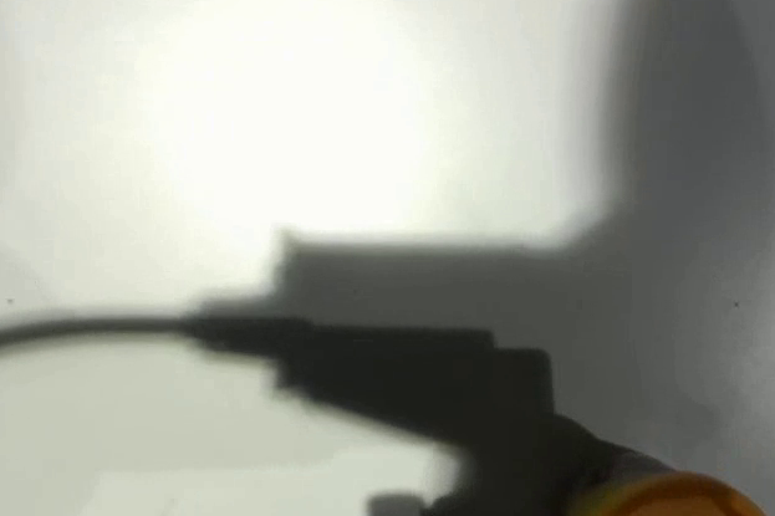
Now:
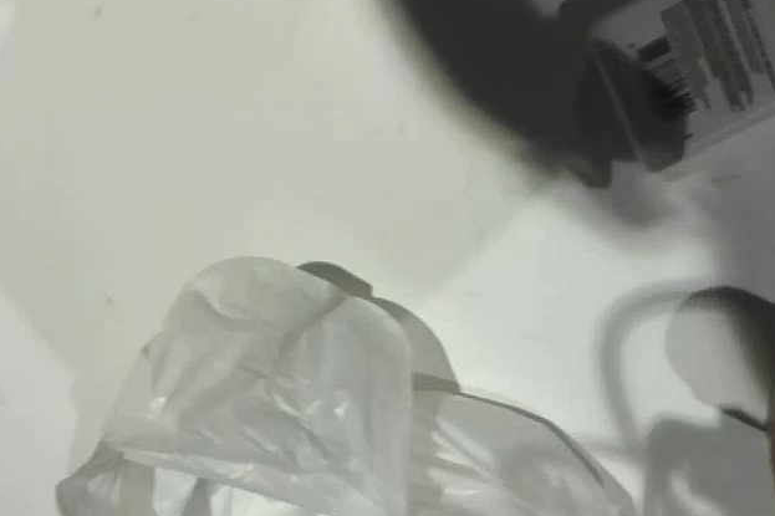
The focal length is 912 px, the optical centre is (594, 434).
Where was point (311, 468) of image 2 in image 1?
out of view
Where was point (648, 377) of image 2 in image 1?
out of view
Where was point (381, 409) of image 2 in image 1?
out of view
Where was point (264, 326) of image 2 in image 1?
out of view
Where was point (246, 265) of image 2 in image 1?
out of view
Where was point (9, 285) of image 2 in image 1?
out of view
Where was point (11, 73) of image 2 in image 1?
out of view
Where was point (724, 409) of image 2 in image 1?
out of view
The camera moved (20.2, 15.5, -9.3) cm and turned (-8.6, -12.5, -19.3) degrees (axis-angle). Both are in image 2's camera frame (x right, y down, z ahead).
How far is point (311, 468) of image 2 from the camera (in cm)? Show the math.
Match in image 1: out of view, so can't triangulate
Estimated depth ≈ 34.0 cm
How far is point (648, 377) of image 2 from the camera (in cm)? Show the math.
Match in image 1: out of view, so can't triangulate
Estimated depth ≈ 39.3 cm
